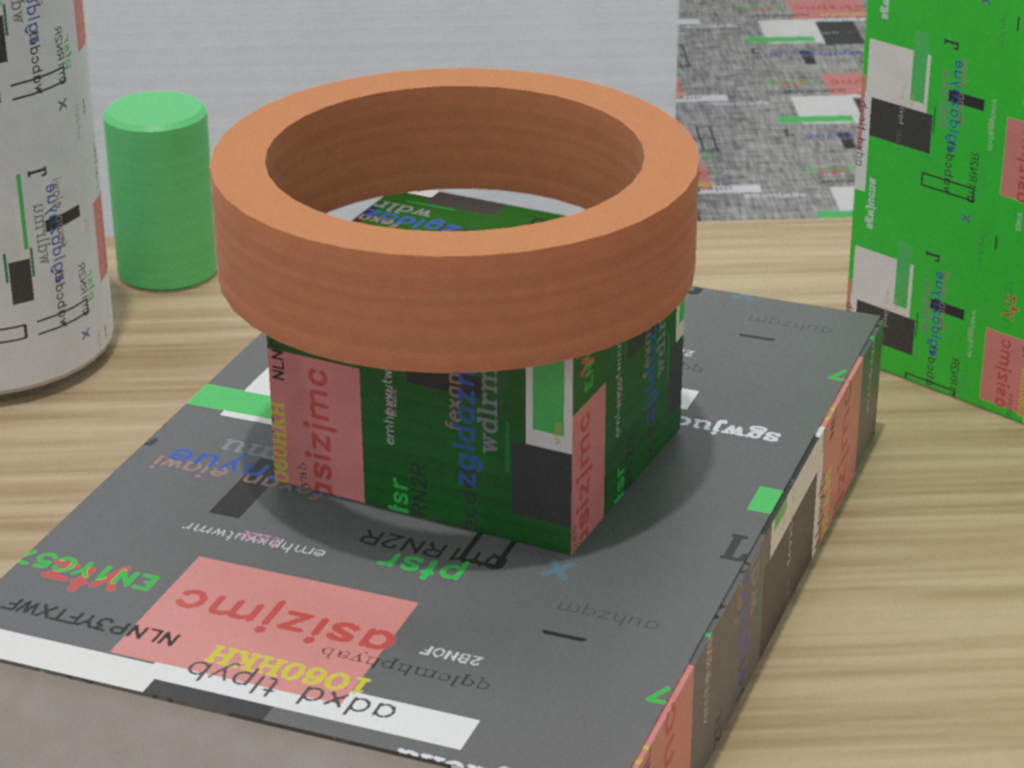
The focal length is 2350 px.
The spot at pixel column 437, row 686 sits 430 mm from the camera.
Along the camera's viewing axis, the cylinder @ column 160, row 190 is 636 mm out.
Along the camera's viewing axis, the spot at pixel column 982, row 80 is 554 mm out.
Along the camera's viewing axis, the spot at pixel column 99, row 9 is 1683 mm out.
